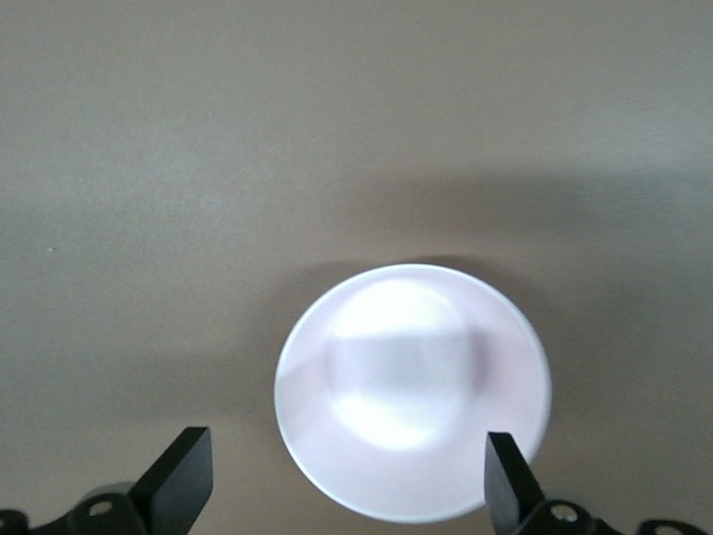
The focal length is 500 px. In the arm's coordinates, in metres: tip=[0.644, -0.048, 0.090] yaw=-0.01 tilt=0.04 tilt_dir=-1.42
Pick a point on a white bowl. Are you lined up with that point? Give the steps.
White bowl: at (411, 359)
Spot straight below the gripper: (358, 379)
Offset right in the picture ≈ 0.026 m
Offset up in the picture ≈ 0.009 m
Picture right, in the arm's axes = (cos(yaw), sin(yaw)) = (cos(-0.01), sin(-0.01)) = (1.000, -0.010)
Picture up, in the arm's axes = (-sin(yaw), cos(yaw)) = (0.010, 1.000)
Move = offset right × picture right + offset up × picture up = 0.026 × (1.000, -0.010) + 0.009 × (0.010, 1.000) = (0.026, 0.009) m
New position = tip + move = (0.644, -0.048) + (0.026, 0.009) = (0.670, -0.039) m
Length of the move = √(0.026² + 0.009²) = 0.028 m
Lined up (within 0.02 m)? 0.028 ≥ 0.02, so no
